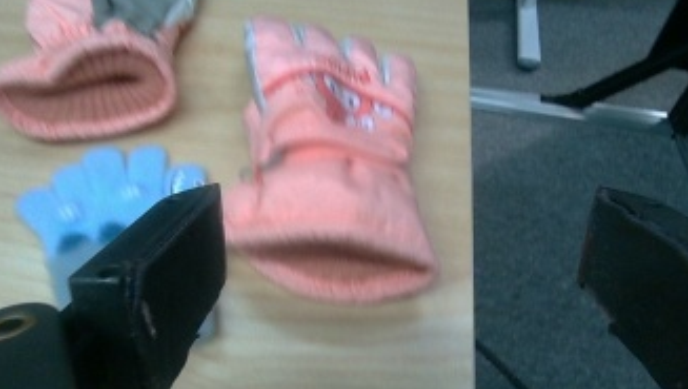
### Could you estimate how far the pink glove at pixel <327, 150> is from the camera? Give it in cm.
20.1 cm

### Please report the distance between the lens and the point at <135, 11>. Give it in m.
0.304 m

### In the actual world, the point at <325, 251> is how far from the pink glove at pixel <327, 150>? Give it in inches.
1.8 in

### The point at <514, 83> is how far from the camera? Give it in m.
1.312 m

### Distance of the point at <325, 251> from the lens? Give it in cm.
20.3 cm

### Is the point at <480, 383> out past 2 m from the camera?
no

